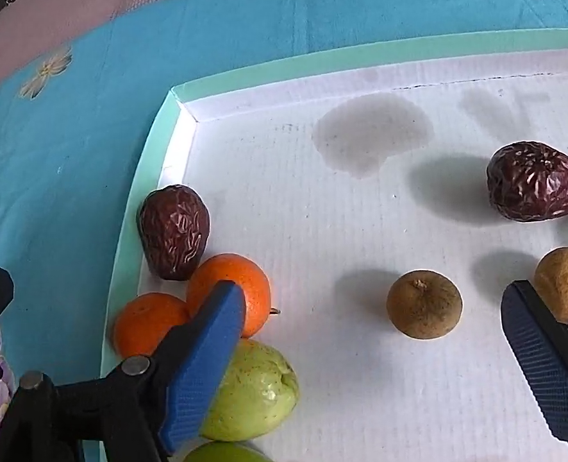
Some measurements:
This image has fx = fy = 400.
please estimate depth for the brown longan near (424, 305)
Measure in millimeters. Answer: I'd estimate 126 mm.
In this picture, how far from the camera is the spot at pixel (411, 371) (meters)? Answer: Close to 0.142 m.
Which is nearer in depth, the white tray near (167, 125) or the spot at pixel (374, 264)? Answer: The closer one is the spot at pixel (374, 264).
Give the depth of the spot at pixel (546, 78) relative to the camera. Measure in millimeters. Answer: The spot at pixel (546, 78) sits about 171 mm away.
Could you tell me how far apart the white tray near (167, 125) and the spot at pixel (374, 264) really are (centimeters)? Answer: It comes to 14.0 cm.
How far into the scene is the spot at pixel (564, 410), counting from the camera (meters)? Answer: It's 0.061 m away.
